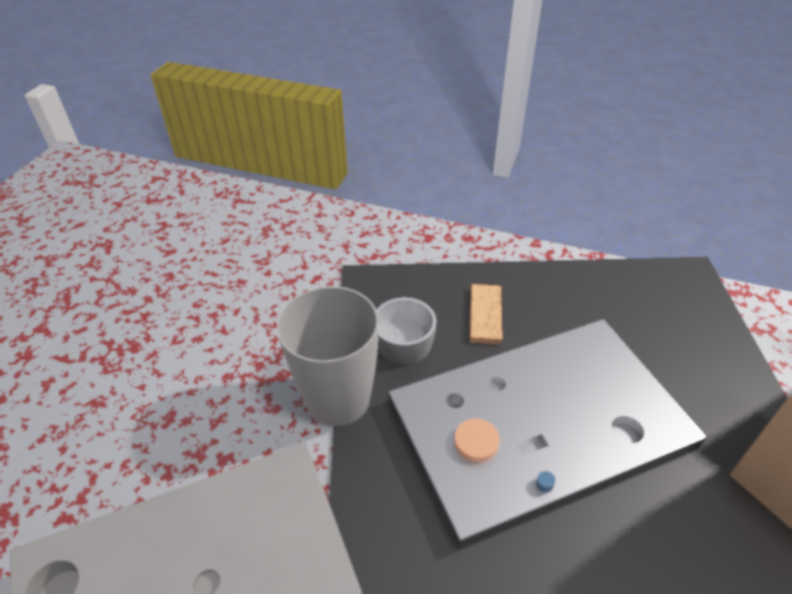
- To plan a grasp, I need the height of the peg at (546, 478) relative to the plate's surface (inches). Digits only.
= 0.3
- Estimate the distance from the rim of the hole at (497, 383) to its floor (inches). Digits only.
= 0.2
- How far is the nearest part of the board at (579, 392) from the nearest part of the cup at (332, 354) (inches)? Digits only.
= 0.5
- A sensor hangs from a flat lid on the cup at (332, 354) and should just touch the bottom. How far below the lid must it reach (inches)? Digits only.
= 3.0
